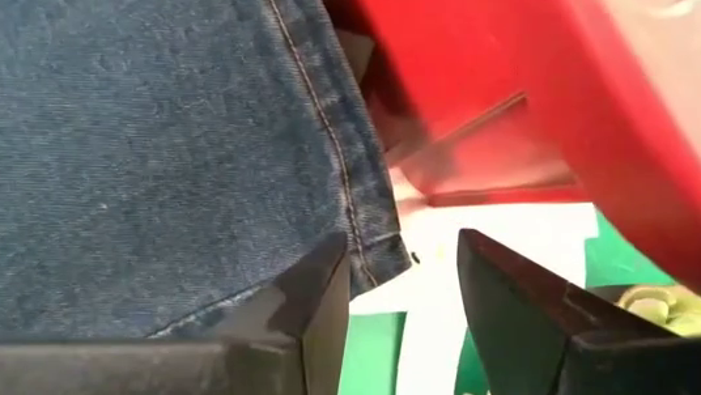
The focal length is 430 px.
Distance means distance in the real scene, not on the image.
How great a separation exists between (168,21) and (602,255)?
10.02 inches

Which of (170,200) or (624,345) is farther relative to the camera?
(170,200)

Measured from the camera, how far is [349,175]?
0.121 m

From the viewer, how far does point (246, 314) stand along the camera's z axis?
63mm

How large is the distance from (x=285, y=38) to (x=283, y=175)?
1.50 inches

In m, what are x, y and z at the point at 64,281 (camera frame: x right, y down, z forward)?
(-0.084, 0.025, 0.126)

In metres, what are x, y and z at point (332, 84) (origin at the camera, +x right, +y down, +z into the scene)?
(-0.005, -0.031, 0.116)

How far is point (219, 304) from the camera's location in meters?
0.130

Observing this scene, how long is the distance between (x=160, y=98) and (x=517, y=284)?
0.343 feet

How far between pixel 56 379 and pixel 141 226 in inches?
3.83

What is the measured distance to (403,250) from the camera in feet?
0.410

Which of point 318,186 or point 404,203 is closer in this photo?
point 318,186

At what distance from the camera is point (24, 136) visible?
12.0 centimetres

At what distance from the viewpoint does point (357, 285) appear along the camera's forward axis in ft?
0.410

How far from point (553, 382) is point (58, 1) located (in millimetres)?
148

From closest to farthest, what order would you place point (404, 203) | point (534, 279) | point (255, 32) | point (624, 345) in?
point (624, 345) → point (534, 279) → point (255, 32) → point (404, 203)

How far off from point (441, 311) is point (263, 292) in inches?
7.13

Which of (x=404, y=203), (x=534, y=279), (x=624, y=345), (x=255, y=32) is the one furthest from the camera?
(x=404, y=203)

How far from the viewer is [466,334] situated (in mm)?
238

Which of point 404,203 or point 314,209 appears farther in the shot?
point 404,203

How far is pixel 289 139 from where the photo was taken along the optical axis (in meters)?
0.121

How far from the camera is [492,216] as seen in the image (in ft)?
0.758

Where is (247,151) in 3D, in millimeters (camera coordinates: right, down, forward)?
(-30, -13, 123)
